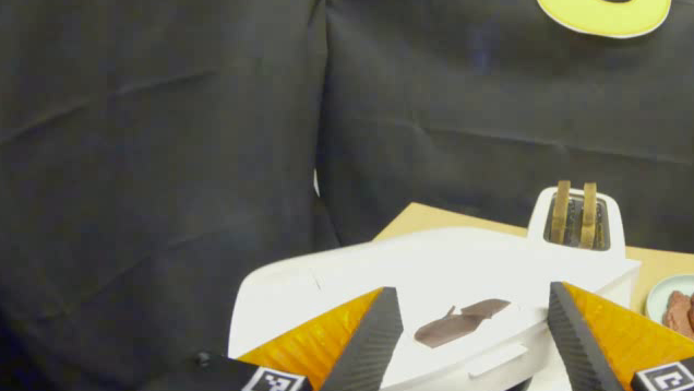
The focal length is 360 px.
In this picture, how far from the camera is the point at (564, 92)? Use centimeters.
From where the picture was taken, the point at (564, 92) is about 57 centimeters away.
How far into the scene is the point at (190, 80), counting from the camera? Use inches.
The depth of the point at (190, 80) is 27 inches.
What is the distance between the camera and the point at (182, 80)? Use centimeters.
Along the camera's viewing axis, the point at (182, 80) is 67 centimeters out.
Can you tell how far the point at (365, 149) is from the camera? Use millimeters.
Along the camera's viewing axis, the point at (365, 149) is 932 millimeters out.
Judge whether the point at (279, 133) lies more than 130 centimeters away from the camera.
no
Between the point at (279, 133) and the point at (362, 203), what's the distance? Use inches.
The 3D distance between the point at (279, 133) and the point at (362, 203) comes to 13 inches.
